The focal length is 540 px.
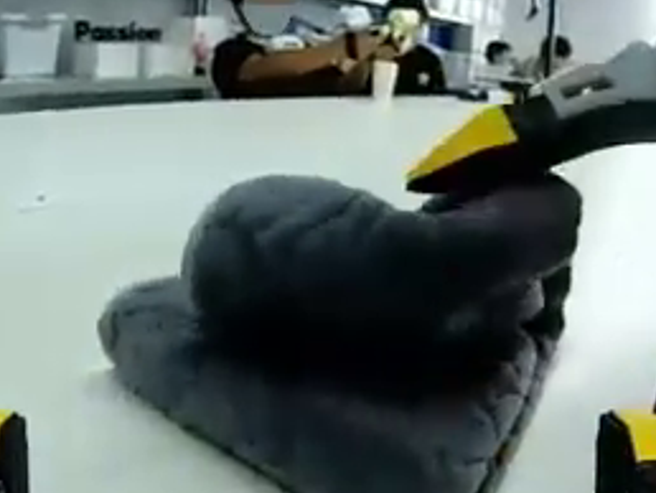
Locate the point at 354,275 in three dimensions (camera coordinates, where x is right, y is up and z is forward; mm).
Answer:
(10, -11, 193)

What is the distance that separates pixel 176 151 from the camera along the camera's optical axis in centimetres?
73.0

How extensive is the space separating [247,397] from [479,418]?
9.0cm

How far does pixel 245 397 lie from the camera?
206 millimetres

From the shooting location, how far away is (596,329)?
13.23 inches

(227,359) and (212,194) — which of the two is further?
(212,194)

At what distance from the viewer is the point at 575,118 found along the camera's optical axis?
0.670 ft

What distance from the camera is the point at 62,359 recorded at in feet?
0.832

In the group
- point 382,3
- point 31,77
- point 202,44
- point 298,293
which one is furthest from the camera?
point 382,3

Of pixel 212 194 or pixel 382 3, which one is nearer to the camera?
pixel 212 194

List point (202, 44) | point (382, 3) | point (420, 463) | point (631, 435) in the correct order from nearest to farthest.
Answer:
point (631, 435) → point (420, 463) → point (202, 44) → point (382, 3)

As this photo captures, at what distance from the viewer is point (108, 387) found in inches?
9.47

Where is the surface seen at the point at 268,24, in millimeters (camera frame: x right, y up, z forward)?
(-227, 847, 1930)

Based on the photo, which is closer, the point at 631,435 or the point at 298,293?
the point at 631,435

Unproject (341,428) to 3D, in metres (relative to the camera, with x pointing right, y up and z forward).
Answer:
(0.005, -0.066, 0.188)

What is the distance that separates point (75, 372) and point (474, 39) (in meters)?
5.385

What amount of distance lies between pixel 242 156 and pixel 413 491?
2.004 ft

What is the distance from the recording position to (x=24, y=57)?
1934 mm

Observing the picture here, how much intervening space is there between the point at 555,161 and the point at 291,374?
14.1 centimetres

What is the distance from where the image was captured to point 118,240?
41.2 centimetres

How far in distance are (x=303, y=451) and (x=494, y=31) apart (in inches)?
224.80

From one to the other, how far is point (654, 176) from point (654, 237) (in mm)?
451

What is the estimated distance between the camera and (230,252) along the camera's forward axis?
0.685 ft
